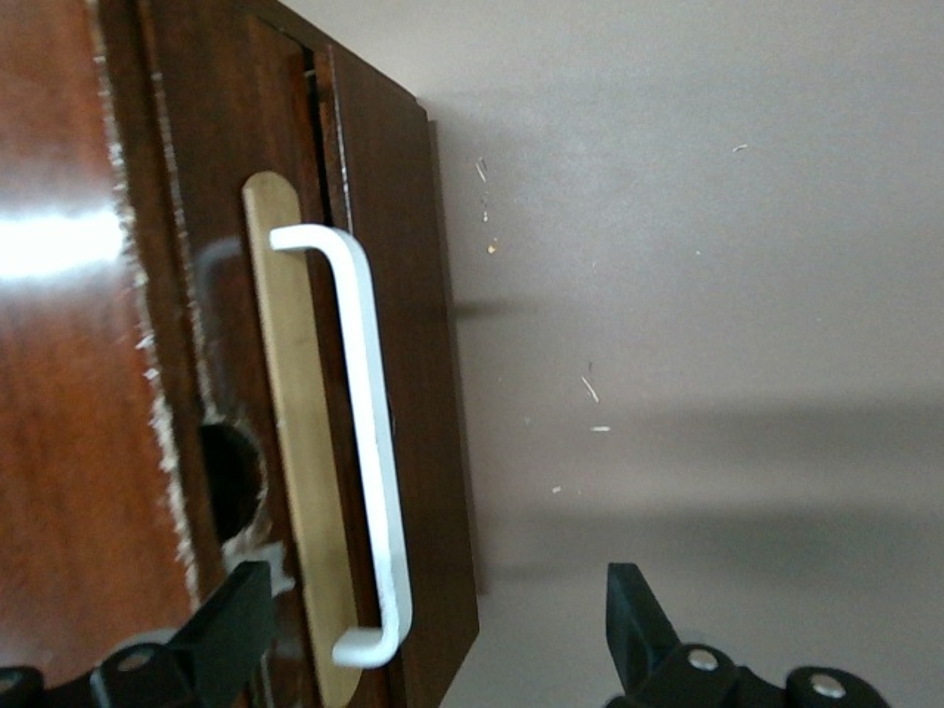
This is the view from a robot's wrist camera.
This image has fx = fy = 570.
what depth is the white handle at
Reply in plain English.
Answer: It's 211 millimeters away.
In the wrist-mounted camera's frame, is an up or a down shift needed to point at the white handle? Reply in plain English.
Answer: I'd say down.
Give the horizontal offset in the image from the fingertips to the white handle. Reply in plain English.
Answer: Something like 31 millimeters to the left.
